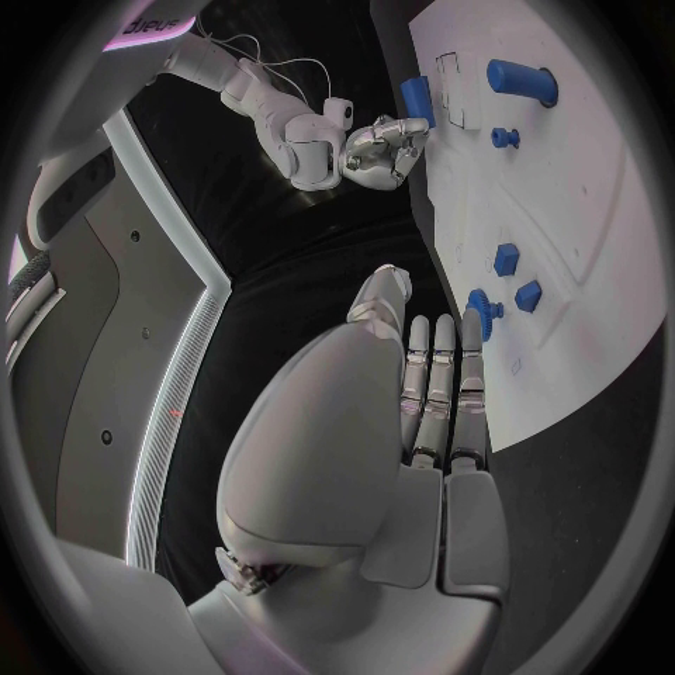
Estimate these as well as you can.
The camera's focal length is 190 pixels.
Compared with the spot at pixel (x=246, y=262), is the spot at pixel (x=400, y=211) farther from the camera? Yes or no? No.
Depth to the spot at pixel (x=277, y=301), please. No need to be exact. 1207 millimetres.
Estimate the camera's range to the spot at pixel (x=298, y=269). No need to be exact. 1248 millimetres.
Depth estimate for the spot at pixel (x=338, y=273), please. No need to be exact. 1063 millimetres.
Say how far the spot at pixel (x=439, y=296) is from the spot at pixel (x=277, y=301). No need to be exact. 952 millimetres.
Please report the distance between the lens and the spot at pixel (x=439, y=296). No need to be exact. 741 millimetres.
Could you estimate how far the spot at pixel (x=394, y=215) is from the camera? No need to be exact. 1048 millimetres.
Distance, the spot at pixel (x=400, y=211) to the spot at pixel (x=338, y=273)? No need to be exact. 488 millimetres.
